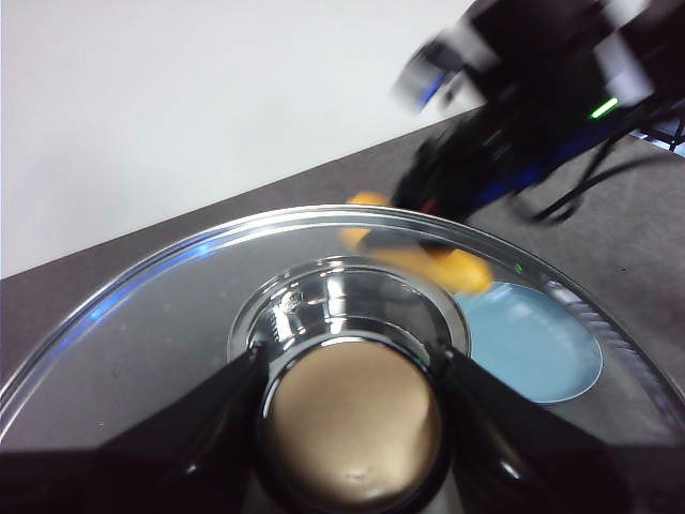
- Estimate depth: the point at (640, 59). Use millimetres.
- approximately 258 mm
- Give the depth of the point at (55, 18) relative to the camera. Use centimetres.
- approximately 62.9 cm
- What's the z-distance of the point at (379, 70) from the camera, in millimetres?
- approximately 943 mm
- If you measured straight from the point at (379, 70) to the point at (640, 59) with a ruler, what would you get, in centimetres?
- approximately 73.8 cm
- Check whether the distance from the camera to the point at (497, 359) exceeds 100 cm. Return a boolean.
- false
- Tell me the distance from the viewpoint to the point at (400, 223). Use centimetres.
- approximately 19.6 cm
